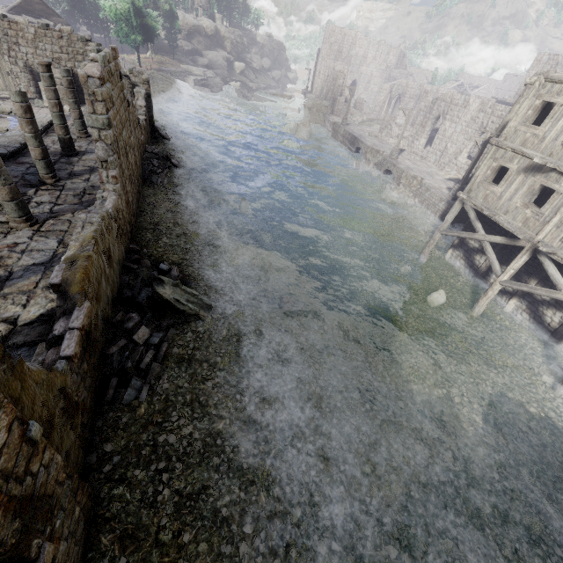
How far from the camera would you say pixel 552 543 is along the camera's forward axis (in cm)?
778

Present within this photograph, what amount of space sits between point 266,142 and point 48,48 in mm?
21389

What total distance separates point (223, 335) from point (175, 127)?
3006 cm

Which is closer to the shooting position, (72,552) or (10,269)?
(72,552)

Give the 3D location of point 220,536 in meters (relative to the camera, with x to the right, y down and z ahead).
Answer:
(-1.37, 5.70, 6.30)

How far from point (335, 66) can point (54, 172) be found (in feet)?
192

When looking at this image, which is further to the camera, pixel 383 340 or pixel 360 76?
pixel 360 76

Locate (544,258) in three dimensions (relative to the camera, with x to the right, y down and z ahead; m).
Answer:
(11.54, -1.02, 12.33)

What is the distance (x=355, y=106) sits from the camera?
53.7m

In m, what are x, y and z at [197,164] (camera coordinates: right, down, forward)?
(-7.40, -10.26, 24.78)

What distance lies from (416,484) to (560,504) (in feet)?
14.9

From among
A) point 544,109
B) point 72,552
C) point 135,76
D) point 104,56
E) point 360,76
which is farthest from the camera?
point 360,76

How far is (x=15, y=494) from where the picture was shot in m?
3.39

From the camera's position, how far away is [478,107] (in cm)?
2642

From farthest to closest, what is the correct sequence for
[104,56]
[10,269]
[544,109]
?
1. [544,109]
2. [104,56]
3. [10,269]

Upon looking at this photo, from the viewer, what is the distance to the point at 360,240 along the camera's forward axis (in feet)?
65.0

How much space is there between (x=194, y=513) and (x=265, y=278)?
9995mm

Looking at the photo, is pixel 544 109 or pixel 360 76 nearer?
pixel 544 109

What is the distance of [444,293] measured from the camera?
599 inches

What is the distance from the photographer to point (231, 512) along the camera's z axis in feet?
22.0

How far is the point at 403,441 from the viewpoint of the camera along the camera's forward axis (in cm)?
934

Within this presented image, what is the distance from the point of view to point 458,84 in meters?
70.2

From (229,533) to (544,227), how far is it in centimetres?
1603
